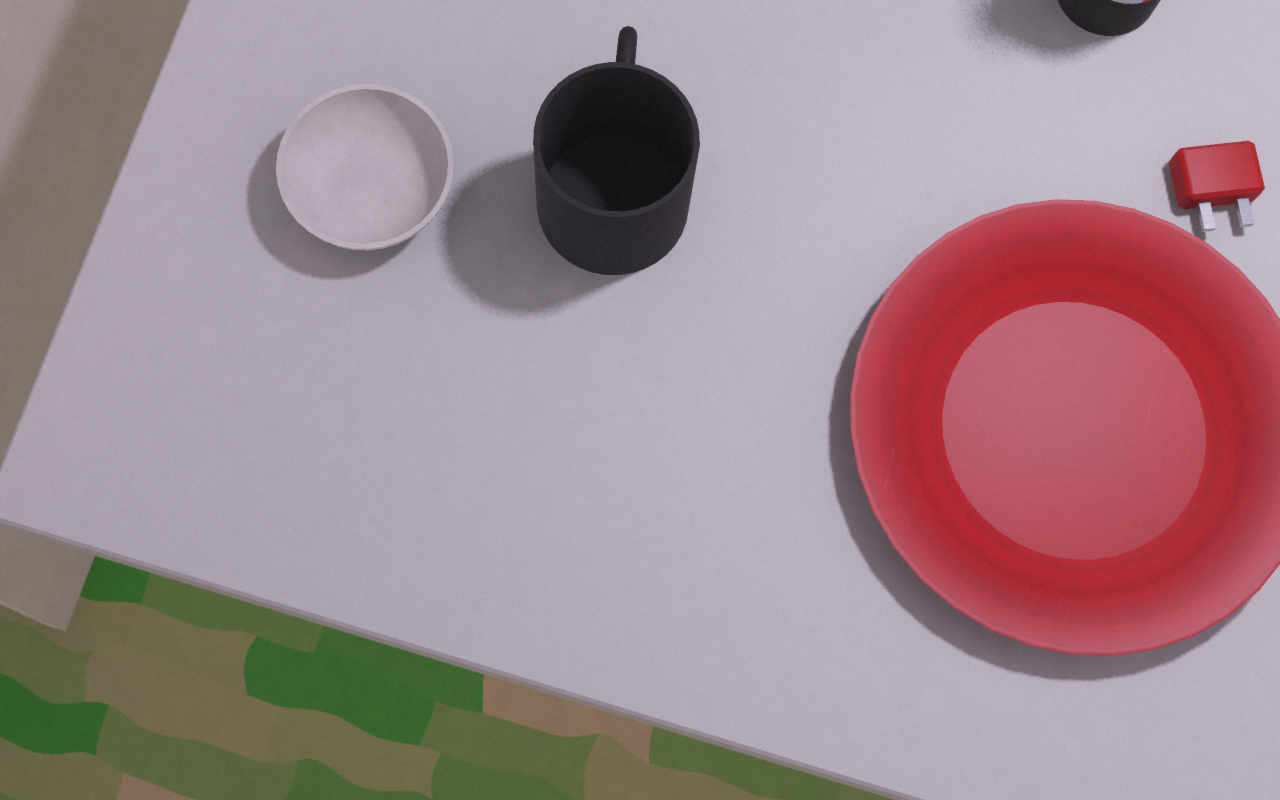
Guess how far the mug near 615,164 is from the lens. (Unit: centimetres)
99.5 cm
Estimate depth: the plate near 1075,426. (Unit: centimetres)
96.5 cm
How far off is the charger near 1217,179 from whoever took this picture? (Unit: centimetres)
98.8 cm
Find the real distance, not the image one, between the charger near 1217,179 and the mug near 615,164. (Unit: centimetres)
33.4 cm
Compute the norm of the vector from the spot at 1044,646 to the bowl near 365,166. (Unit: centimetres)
44.8 cm
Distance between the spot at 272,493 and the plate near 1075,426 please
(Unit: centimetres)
43.3 cm
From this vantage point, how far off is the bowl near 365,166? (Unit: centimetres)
98.9 cm
